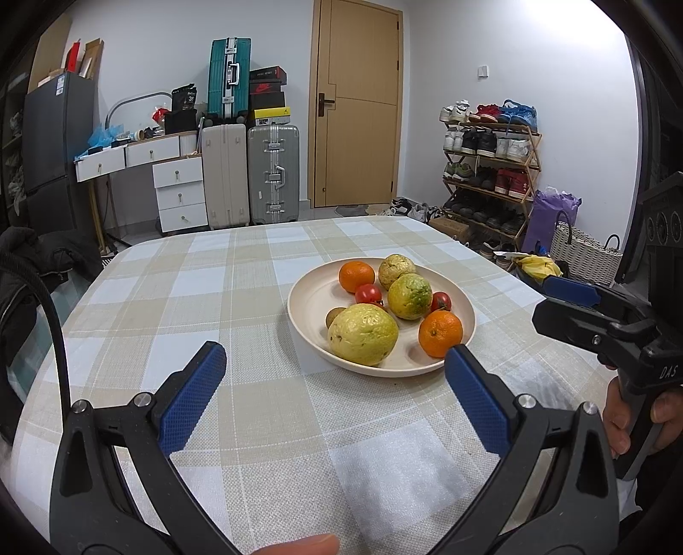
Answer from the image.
What's the camera depth reading for the shoe rack at pixel (490, 170)?
1.80 metres

How do the cream plate at pixel (307, 308) and the large yellow fruit at pixel (363, 333) compare, which is closer to the camera?
the large yellow fruit

More than 0.7 metres between the camera and the green-yellow fruit at pixel (409, 296)?
nope

Can you tell how far the door at pixel (356, 106) is from the camera?
2.82 metres

By what amount is the spot at pixel (261, 77) deeper than the spot at pixel (410, 425)?
1.61 metres

